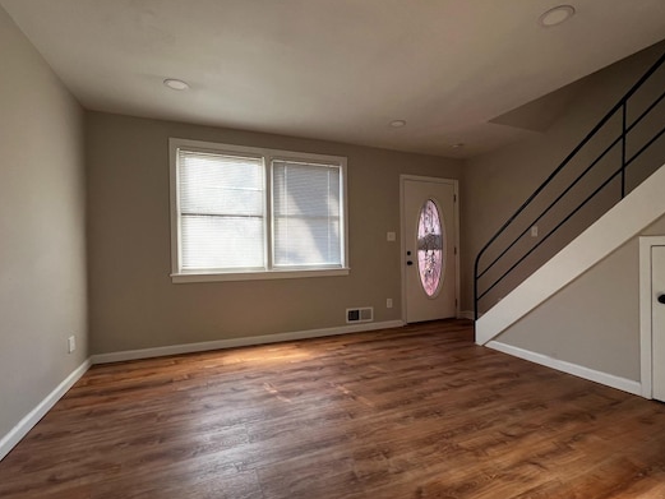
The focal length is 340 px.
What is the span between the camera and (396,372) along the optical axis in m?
2.98

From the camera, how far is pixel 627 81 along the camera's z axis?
3.45m

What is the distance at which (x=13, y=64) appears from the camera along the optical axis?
215 cm

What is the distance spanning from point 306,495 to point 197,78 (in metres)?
3.00

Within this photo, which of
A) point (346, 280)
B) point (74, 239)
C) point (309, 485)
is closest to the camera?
point (309, 485)

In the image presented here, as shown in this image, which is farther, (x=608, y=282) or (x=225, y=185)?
(x=225, y=185)

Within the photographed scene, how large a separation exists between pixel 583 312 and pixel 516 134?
2.56 metres

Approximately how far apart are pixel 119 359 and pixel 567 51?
4765 millimetres

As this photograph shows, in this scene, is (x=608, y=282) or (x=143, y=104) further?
(x=143, y=104)

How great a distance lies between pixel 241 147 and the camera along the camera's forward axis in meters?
3.99

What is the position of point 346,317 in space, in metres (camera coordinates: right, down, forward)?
(0.20, 0.91, 4.50)

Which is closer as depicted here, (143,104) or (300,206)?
(143,104)

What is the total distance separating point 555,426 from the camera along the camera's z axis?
197cm

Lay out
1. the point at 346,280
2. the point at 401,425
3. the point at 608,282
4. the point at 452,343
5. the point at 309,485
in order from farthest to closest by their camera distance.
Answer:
the point at 346,280, the point at 452,343, the point at 608,282, the point at 401,425, the point at 309,485

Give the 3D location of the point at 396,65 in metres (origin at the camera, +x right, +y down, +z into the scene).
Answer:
(0.50, -1.42, 2.63)

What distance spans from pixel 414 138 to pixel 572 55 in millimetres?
2011

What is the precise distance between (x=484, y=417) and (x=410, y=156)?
3759 millimetres

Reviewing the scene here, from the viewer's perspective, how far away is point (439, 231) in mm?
5199

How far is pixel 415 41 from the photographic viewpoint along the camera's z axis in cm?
233

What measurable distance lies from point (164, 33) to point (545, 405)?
3569 mm

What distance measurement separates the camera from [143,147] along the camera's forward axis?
12.0 ft

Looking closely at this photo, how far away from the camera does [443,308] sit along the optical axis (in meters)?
5.16

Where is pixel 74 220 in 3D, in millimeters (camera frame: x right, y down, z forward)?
(-2264, -255, 3088)
